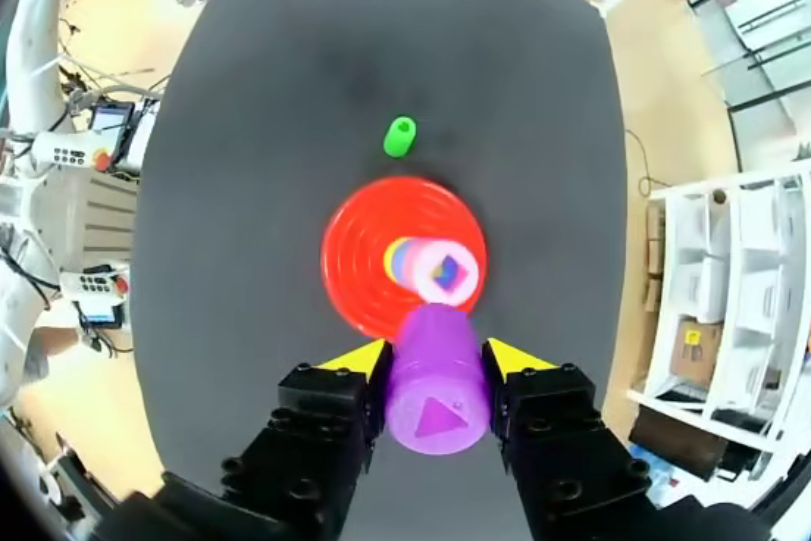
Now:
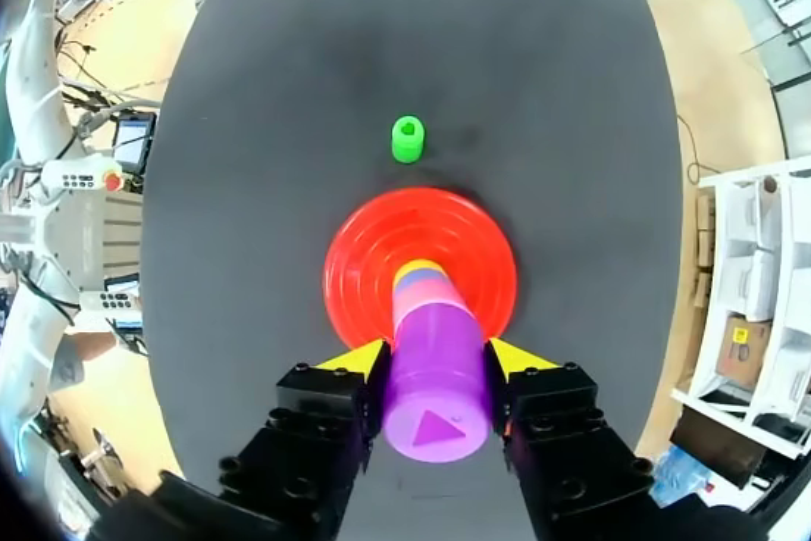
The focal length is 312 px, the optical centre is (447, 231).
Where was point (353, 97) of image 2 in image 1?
[349, 99]
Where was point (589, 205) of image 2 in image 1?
[548, 202]
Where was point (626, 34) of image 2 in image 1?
[586, 57]
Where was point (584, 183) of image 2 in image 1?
[543, 183]
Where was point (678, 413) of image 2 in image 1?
[634, 413]
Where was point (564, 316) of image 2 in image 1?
[528, 298]
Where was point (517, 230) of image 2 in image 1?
[487, 221]
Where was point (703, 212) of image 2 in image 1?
[653, 222]
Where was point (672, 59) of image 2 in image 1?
[628, 79]
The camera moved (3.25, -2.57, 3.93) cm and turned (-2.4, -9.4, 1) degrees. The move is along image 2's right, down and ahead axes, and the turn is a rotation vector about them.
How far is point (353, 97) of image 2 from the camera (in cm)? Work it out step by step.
In image 1: (349, 99)
Lens distortion: too large to triangulate
Estimated depth ≈ 27.4 cm
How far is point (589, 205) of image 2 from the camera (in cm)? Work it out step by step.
In image 1: (548, 202)
Lens distortion: too large to triangulate
Estimated depth ≈ 30.2 cm
